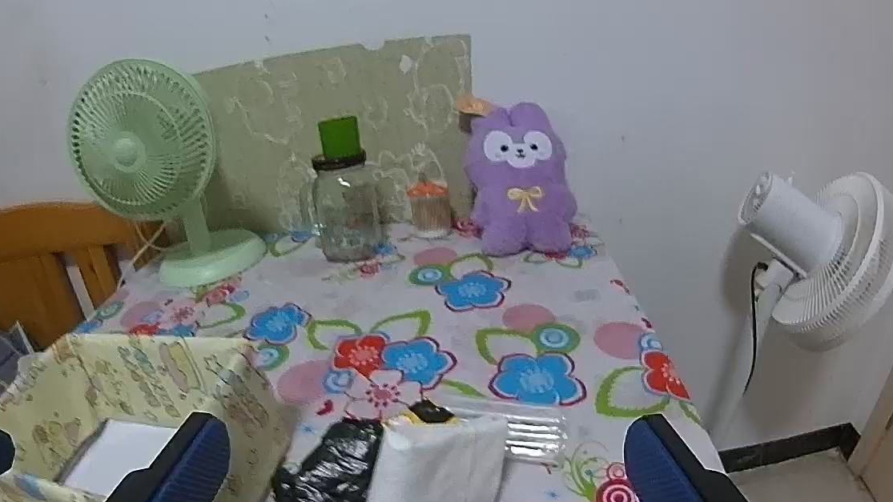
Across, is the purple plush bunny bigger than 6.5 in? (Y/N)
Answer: N.
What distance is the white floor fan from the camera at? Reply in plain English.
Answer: The white floor fan has a depth from the camera of 20.6 in.
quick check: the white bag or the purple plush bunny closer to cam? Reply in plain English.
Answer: Of the white bag and the purple plush bunny, the shallower in depth is the white bag.
